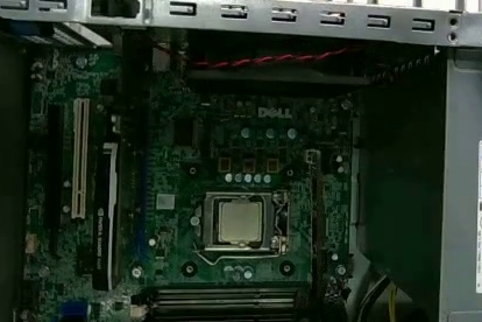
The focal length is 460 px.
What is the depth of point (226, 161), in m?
0.35
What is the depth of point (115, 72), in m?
0.34
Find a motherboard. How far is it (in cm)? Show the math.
Pixel: (189, 211)
Edge pixels: (27, 213), (348, 228)
Apparent span = √((348 − 27)² + (228 − 213)²) = 321 px
Actual span ≈ 24.1 cm
Depth = focal length × actual span / apparent span = 460 × 24.1 / 321 = 34.5 cm
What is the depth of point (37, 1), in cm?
19.0
